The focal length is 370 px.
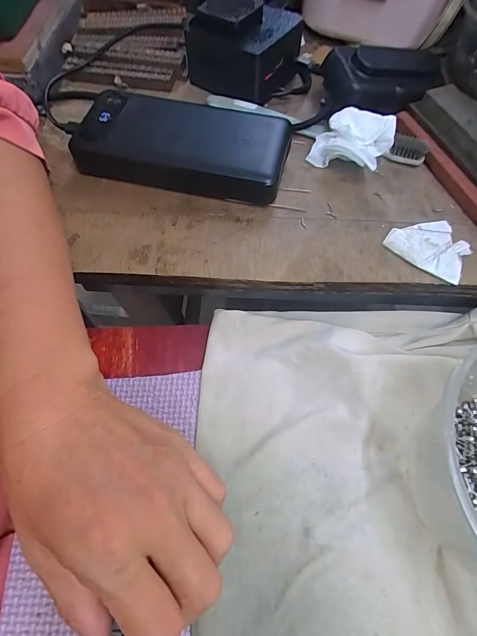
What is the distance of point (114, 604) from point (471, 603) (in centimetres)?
17.7

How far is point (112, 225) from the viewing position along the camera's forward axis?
0.863ft

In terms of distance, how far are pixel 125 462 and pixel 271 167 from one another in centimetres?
20.8

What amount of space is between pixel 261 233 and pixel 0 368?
17.8 centimetres

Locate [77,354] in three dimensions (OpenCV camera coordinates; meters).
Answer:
(-0.082, 0.018, 0.186)

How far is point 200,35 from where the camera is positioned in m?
0.302

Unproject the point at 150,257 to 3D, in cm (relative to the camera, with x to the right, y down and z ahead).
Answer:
(-6.1, -4.2, 25.1)

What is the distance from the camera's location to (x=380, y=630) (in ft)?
0.591

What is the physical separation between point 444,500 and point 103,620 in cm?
18.7

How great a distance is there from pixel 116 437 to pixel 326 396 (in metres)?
0.124

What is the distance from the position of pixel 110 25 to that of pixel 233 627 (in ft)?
1.589

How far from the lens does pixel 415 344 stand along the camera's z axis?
253mm

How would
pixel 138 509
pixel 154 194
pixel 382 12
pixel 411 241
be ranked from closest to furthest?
pixel 138 509 → pixel 411 241 → pixel 154 194 → pixel 382 12

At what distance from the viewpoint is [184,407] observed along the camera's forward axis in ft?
0.759

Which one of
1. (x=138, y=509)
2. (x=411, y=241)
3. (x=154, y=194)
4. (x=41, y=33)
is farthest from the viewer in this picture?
(x=41, y=33)

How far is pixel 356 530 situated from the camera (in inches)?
7.84

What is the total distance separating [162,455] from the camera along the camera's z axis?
0.549 ft

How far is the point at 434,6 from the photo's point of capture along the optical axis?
31.4 cm

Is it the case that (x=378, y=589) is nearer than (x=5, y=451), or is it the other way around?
(x=5, y=451)

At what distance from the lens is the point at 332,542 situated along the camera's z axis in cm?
19.6

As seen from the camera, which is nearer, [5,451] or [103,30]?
[5,451]

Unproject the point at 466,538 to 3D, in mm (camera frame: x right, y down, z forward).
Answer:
(127, 123, 204)

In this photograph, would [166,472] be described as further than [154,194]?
No
